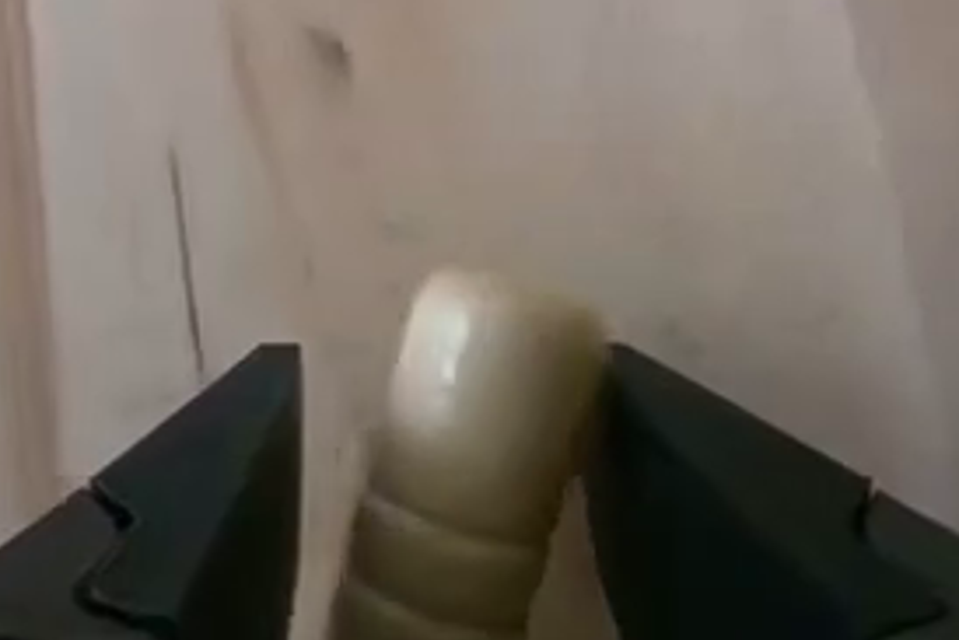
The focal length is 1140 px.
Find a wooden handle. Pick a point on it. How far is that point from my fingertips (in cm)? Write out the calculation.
Where the fingertips would meet: pixel (455, 417), depth ≈ 11.0 cm
Wooden handle: pixel (477, 442), depth ≈ 8.8 cm
Forward = object depth - fingertip depth = 8.8 - 11.0 = -2.2 cm
Right of the fingertips ≈ 0.0 cm
Down from the fingertips ≈ -0.2 cm
Total distance = sqrt(forward^2 + right^2 + down^2) = sqrt((-2.2)^2 + 0.0^2 + (-0.2)^2) = 2.2 cm
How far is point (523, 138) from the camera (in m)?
0.11
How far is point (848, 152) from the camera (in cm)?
10.7
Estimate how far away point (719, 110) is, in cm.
11.0
